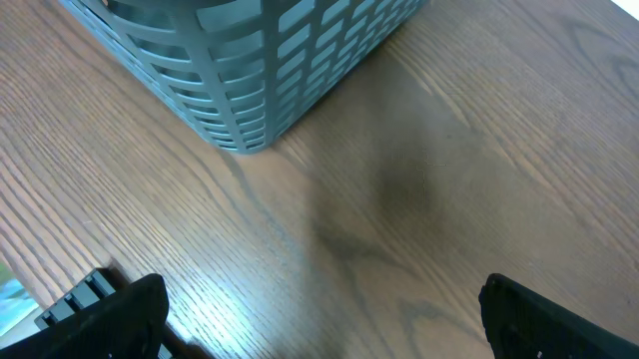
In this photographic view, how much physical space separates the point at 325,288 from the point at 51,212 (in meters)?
0.28

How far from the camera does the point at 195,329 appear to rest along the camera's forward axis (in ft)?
0.99

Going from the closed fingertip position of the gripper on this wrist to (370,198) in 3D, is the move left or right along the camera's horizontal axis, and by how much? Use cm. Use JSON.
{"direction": "right", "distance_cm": 5.3}

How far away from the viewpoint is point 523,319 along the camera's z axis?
2.94 inches

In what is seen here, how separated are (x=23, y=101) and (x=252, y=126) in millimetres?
279

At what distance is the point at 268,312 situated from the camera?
0.31 meters

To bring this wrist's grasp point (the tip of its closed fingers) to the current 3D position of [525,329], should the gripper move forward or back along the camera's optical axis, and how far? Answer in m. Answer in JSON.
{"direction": "back", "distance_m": 0.022}

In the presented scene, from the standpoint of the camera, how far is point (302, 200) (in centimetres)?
34.6

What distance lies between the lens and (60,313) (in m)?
0.28

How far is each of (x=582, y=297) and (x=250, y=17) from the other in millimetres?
428

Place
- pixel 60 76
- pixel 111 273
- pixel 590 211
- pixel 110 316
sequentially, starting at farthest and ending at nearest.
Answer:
pixel 590 211 > pixel 60 76 > pixel 111 273 > pixel 110 316

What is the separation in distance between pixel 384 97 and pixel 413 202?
13.2cm

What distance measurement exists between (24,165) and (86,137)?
62 mm

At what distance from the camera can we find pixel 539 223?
1.211 ft

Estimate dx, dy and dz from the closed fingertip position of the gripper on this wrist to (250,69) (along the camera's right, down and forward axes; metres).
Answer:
(-0.038, -0.093, 0.077)

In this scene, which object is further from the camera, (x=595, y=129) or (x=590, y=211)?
(x=595, y=129)

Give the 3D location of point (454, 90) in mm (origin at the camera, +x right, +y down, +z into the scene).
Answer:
(166, -114, 406)

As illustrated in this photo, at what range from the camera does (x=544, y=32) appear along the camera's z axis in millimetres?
450

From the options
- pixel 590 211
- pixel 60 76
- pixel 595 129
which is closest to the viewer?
pixel 60 76

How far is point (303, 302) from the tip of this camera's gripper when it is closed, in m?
0.24

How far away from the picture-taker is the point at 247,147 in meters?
0.31

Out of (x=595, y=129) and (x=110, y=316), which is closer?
(x=110, y=316)

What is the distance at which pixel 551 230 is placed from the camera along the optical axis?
368 mm

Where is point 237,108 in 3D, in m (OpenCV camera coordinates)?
(-0.057, -0.048, 0.217)

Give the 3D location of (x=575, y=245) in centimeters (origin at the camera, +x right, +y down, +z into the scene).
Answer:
(28.8, 7.5, 36.6)

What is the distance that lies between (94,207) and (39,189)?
5.7 centimetres

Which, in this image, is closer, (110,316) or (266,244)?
(110,316)
